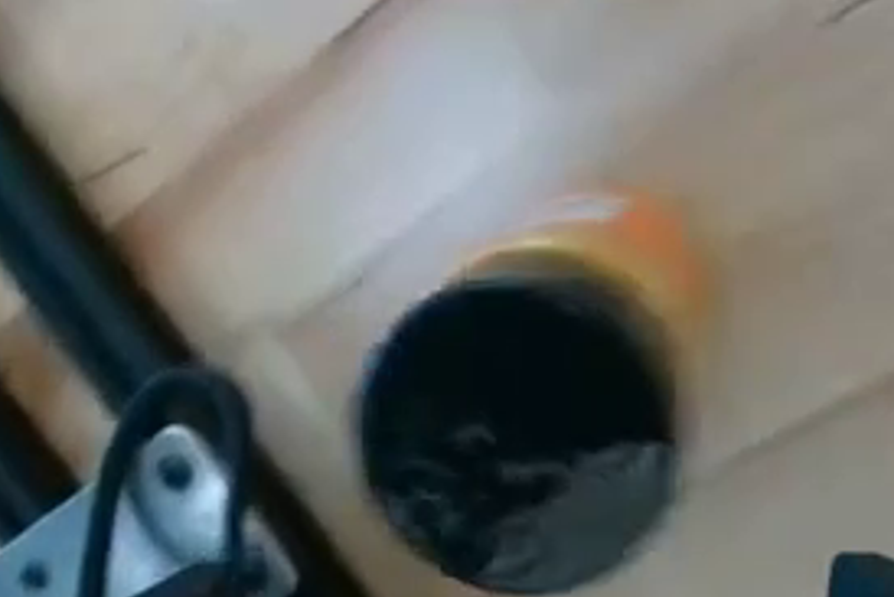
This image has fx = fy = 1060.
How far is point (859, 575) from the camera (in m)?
0.099
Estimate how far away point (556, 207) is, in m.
0.237
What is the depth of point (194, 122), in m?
0.255
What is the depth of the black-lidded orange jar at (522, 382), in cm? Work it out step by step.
Real size ≈ 4.3 cm
Endpoints: (376, 349), (684, 419)
Size in pixels = sqrt((684 - 376)^2 + (419 - 349)^2) = 316 px
Depth = focal length * real size / size in pixels = 1060 * 4.3 / 316 = 14.4 cm
